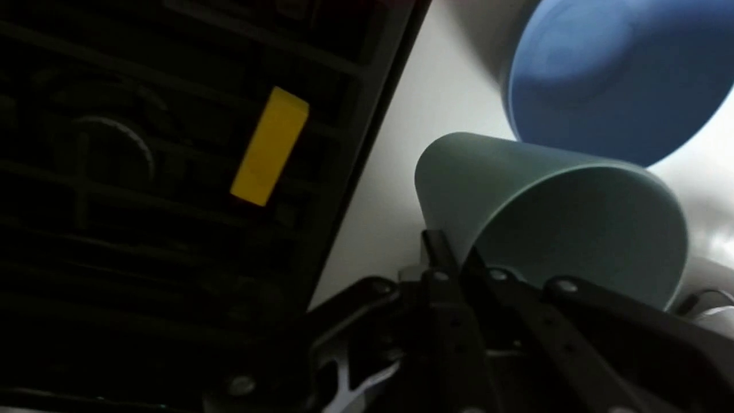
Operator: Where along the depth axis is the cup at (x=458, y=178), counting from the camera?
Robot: It's roughly 18.0 cm from the lens.
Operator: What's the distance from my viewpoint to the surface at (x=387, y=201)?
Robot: That's 40.1 cm.
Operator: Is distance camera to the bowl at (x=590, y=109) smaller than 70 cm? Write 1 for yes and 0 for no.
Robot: 1
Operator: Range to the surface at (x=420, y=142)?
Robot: Roughly 37.2 cm.
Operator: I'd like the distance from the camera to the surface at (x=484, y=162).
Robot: Around 17.4 cm.
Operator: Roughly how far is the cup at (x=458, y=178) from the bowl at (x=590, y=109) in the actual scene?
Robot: 24.2 cm
